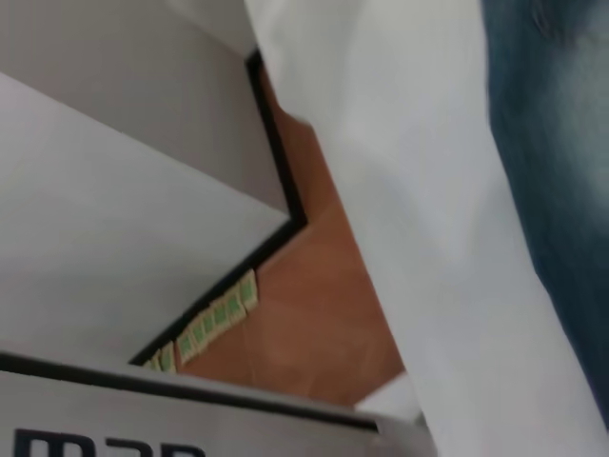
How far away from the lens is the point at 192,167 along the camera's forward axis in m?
1.37

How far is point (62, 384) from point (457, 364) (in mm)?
306

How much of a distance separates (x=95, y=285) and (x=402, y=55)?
54.40 inches

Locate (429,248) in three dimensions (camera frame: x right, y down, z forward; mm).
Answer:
(72, 12, 348)

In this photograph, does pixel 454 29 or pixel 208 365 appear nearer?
pixel 454 29

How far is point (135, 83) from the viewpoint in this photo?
1411mm

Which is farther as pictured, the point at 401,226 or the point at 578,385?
the point at 401,226

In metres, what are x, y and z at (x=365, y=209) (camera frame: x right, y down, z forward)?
(0.038, -0.014, 0.397)

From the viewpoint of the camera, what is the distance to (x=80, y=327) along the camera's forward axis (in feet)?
5.70

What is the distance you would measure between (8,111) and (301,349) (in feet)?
2.75

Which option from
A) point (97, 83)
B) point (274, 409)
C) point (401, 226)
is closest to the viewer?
point (401, 226)

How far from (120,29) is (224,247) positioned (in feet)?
2.06

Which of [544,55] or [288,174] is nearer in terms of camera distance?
[544,55]

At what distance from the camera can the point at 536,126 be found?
32.4 cm

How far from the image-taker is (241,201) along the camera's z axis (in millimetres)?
1491

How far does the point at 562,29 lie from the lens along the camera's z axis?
33.5cm

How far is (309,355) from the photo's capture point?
4.672 ft

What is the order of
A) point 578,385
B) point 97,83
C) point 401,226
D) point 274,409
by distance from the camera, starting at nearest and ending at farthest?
point 578,385 < point 401,226 < point 274,409 < point 97,83

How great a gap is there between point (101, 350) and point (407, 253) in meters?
1.70

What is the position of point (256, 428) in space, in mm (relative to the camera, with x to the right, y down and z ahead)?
(-53, 192, 558)

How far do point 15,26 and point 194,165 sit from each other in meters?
0.47

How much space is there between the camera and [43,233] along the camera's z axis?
141.0cm

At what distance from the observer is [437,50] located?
0.40 meters
